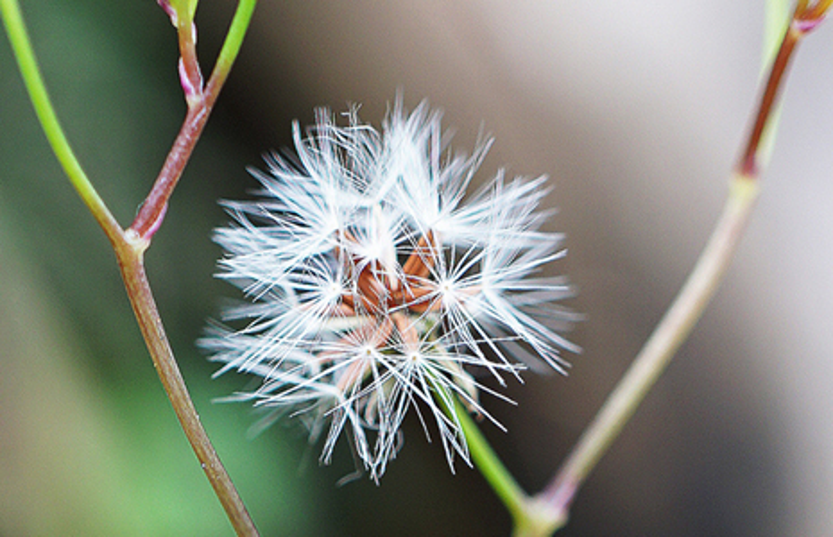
Prompt: Say the depth of the spot at pixel column 497, row 281. No need to be exact. Tell me briefly.
Response: Measured from the camera, the spot at pixel column 497, row 281 is 0.05m away.

Prompt: How far off is the green stem at column 489, row 462 from whoever took this picture? No need to be exact. Tell me briefly.
Response: The distance from the camera to the green stem at column 489, row 462 is 0.04m.

Prompt: the depth at the dandelion seed? No need to be exact. Tell me briefly.
Response: Relative to the camera, the dandelion seed sits at a depth of 0.04m.

